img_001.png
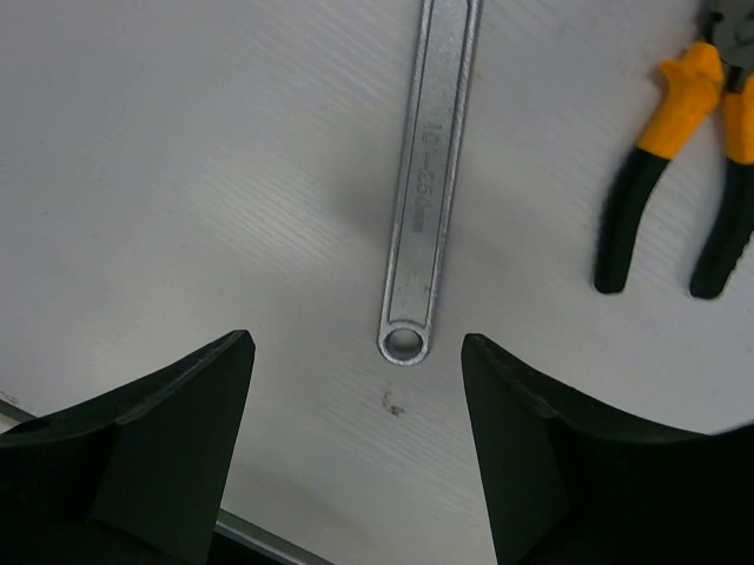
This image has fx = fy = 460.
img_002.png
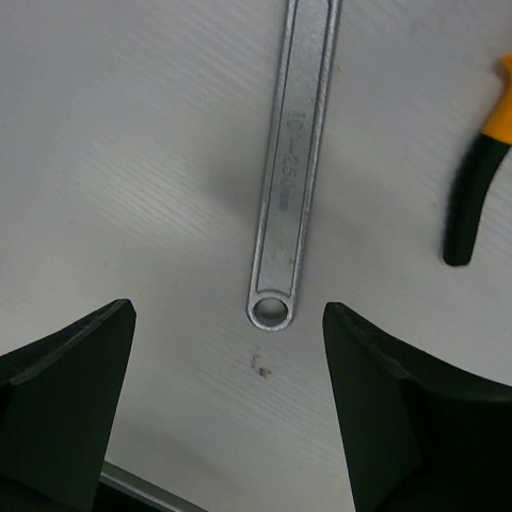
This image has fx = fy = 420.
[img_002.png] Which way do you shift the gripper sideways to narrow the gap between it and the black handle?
right
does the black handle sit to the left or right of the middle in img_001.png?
right
